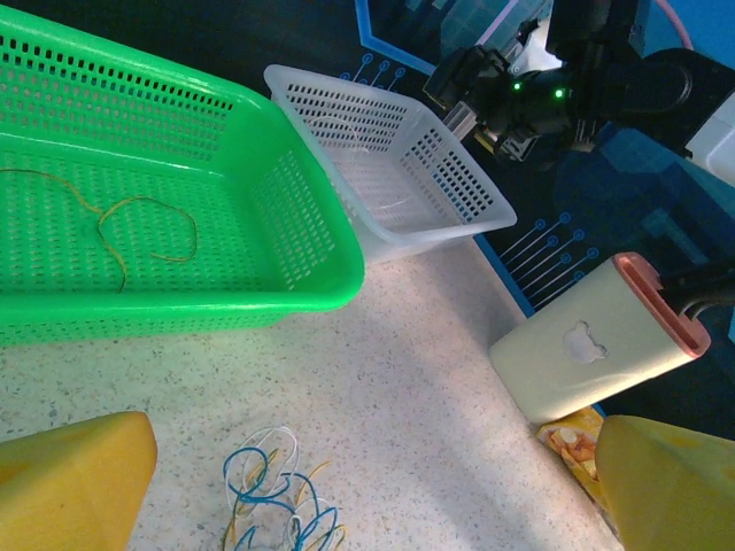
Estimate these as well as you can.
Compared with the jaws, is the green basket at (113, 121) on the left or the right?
left
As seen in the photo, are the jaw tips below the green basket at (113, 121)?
yes
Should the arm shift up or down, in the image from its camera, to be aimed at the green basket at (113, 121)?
up
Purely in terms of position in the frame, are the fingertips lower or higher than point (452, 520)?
higher
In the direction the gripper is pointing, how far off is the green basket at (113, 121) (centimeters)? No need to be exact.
35 cm
